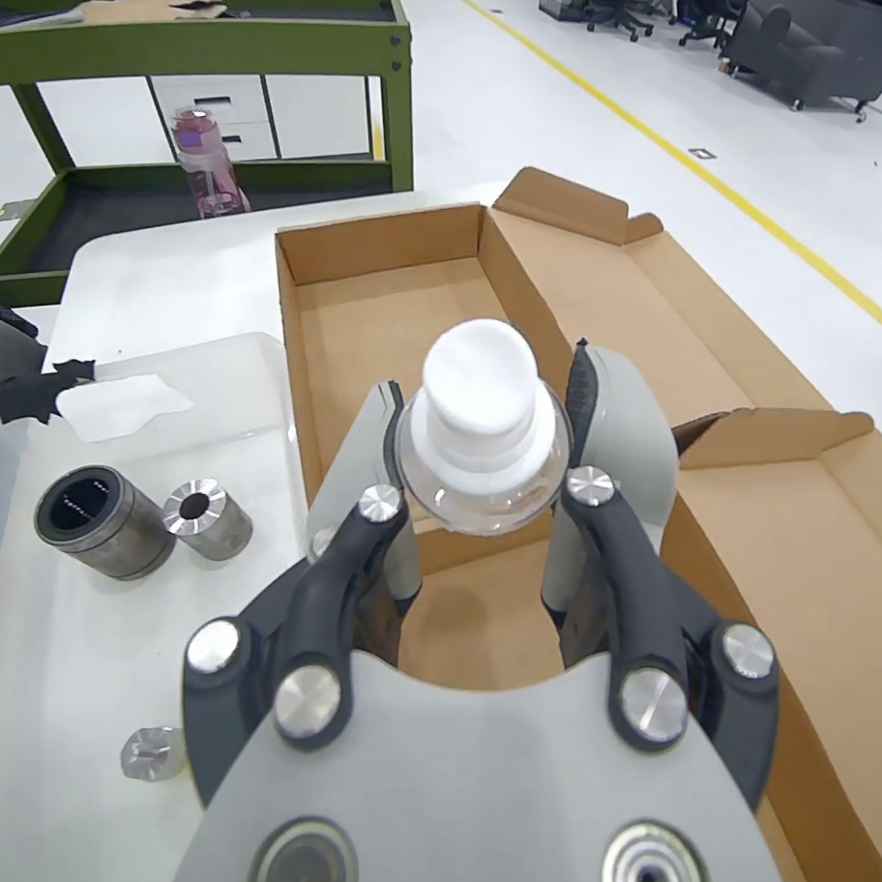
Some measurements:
The object referred to as the dark bearing sleeve near 98,521 is roughly 8.3cm long.
In this photo, of the green cart near 140,49 and the dark bearing sleeve near 98,521, the more distant one is the green cart.
The physical width of the dark bearing sleeve near 98,521 comes out to 5.5cm.
The vector from the dark bearing sleeve near 98,521 to the black scrap near 44,385 has a length of 10.0cm.
The white cap near 481,397 is at a depth of 8.3cm.
